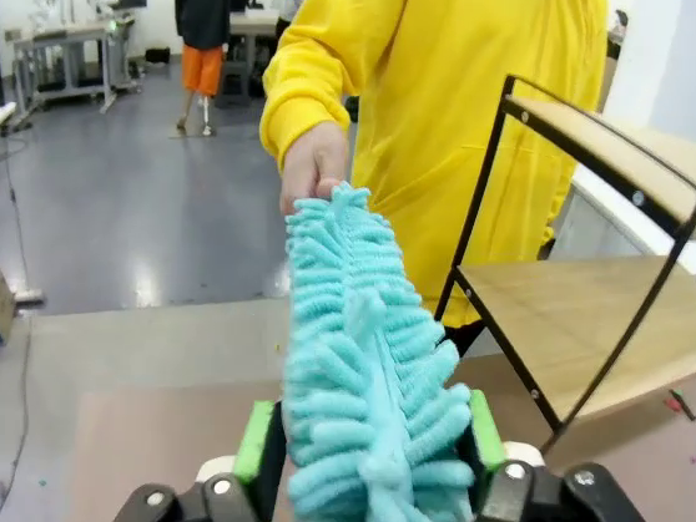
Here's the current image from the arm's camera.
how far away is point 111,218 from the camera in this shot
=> ~2504 millimetres
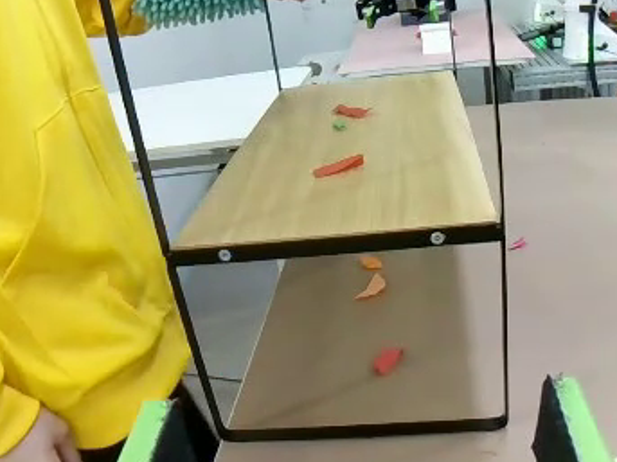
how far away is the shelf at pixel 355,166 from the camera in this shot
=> ~472 millimetres
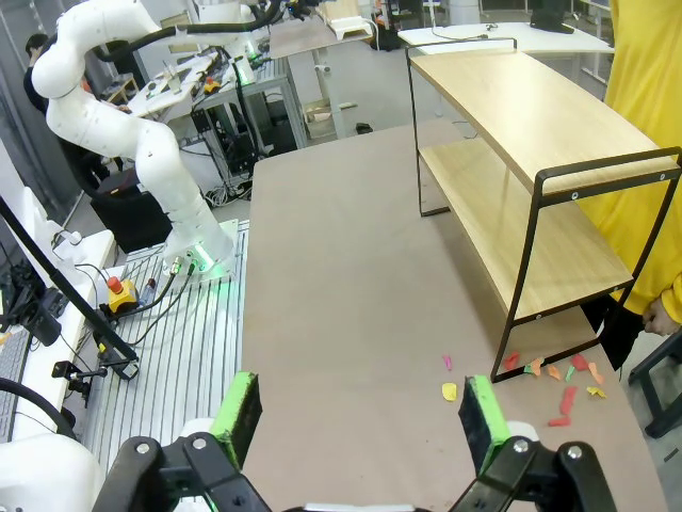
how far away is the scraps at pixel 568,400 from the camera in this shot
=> ~439 millimetres
